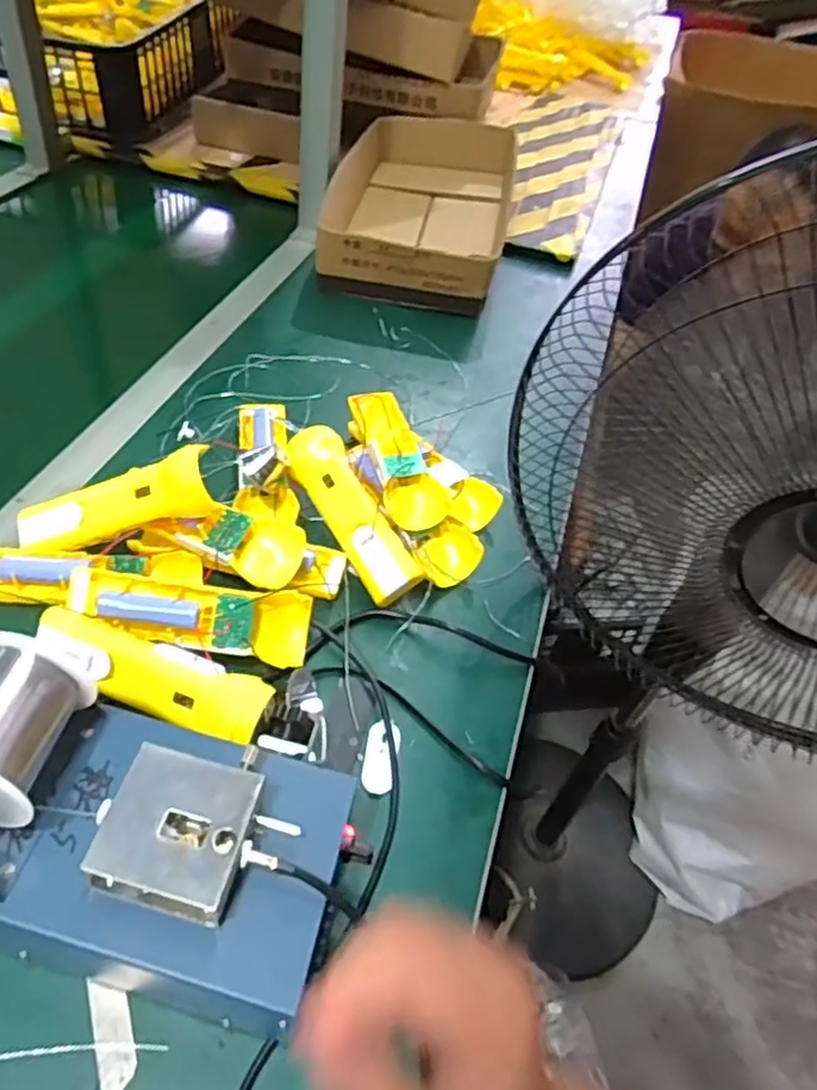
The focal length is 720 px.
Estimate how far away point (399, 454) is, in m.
0.607
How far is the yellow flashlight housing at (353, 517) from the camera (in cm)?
58.7
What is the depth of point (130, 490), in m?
0.524
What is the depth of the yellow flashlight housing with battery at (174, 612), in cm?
50.6
